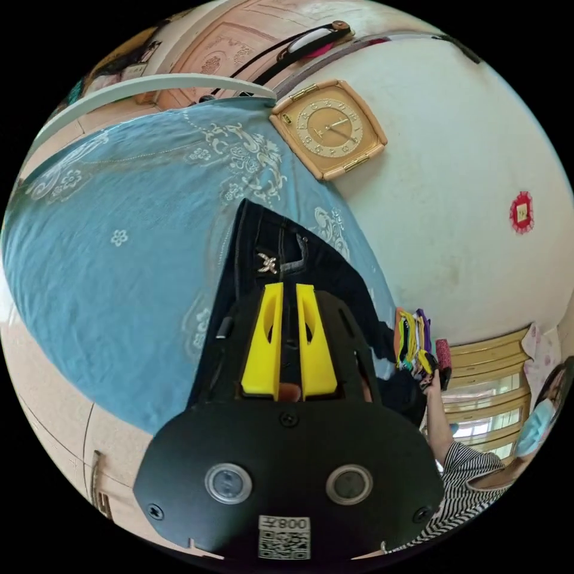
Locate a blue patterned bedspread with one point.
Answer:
(120, 239)

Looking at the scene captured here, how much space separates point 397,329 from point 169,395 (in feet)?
5.61

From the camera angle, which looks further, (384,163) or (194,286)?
(384,163)

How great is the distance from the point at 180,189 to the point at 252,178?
0.25m

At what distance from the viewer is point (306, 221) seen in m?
0.63

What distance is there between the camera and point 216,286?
329 millimetres

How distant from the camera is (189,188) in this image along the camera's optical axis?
30.9cm

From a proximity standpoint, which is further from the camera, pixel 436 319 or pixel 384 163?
pixel 436 319

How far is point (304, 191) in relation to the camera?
0.67 meters

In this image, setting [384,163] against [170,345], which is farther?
[384,163]

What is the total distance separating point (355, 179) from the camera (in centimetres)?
90.3

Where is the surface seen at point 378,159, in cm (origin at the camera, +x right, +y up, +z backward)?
(54.2, 80.5, -74.8)

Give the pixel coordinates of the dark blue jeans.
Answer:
(280,256)

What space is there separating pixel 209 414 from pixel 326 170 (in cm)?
104.4

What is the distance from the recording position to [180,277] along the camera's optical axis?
27.8 centimetres

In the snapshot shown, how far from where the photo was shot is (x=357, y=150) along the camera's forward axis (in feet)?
2.26

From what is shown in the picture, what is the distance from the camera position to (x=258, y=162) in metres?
0.50

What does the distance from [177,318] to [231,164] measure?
458mm

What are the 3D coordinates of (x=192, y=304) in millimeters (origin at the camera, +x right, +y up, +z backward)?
(-181, -21, -287)
